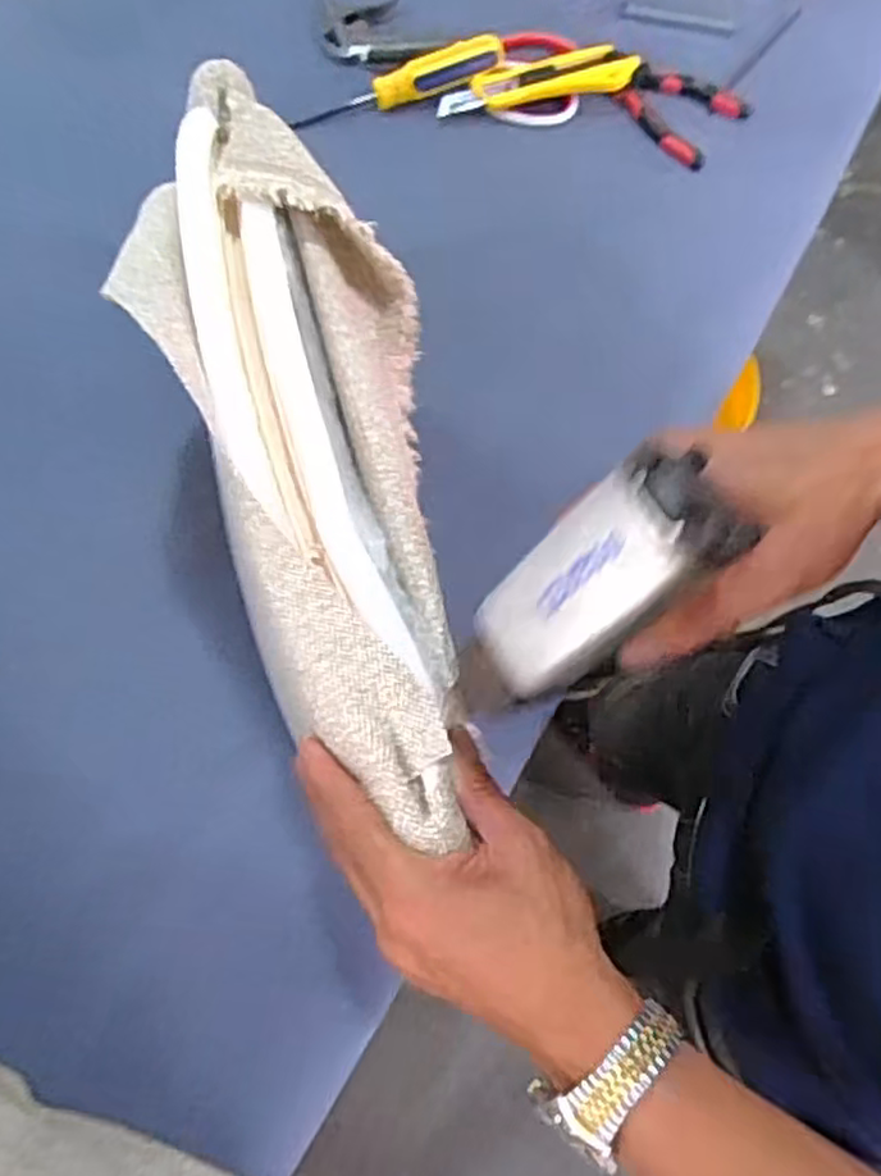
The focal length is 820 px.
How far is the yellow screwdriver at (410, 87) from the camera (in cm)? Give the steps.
Edges: (299, 131), (493, 33)
Actual size across the view ≈ 18.6 cm
Apparent size = √((493 − 299)² + (131 − 33)²) = 217 px
Depth = focal length × actual size ÷ apparent size = 820 × 18.6 ÷ 217 = 70.3 cm
